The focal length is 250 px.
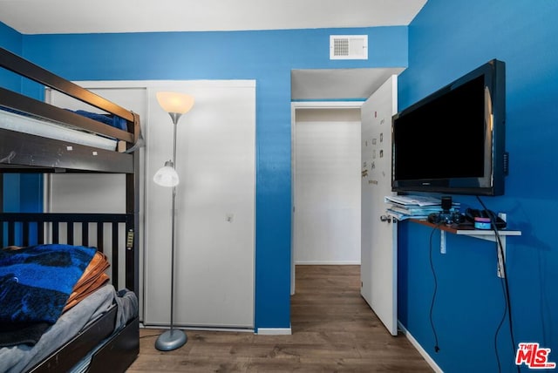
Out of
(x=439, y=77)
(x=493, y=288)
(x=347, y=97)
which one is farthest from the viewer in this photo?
(x=347, y=97)

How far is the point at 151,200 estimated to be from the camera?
6.86 ft

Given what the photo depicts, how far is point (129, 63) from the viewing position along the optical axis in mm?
2139

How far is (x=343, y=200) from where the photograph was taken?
382 cm

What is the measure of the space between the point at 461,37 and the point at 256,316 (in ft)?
7.81

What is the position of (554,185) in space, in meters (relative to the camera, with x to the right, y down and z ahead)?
(1.00, 0.00, 0.89)

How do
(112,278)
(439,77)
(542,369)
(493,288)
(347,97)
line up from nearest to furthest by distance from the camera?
1. (542,369)
2. (493,288)
3. (439,77)
4. (112,278)
5. (347,97)

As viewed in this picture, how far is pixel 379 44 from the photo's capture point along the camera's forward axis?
2072mm

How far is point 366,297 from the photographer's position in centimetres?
251

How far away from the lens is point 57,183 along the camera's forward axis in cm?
212

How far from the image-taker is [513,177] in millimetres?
1041

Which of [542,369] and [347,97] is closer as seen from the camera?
[542,369]

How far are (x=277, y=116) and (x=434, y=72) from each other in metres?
1.16

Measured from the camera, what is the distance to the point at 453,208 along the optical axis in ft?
4.40

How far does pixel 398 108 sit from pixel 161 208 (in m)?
2.19

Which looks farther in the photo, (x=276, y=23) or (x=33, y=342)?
(x=276, y=23)

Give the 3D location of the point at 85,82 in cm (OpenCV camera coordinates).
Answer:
(-167, -90, 213)

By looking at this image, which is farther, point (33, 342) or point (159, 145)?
point (159, 145)

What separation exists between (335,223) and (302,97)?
198 cm

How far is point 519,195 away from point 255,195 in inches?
62.9

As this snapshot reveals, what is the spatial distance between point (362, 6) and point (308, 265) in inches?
125

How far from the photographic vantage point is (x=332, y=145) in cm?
379

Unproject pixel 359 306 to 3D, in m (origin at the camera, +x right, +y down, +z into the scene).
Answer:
(0.81, 1.20, 2.47)
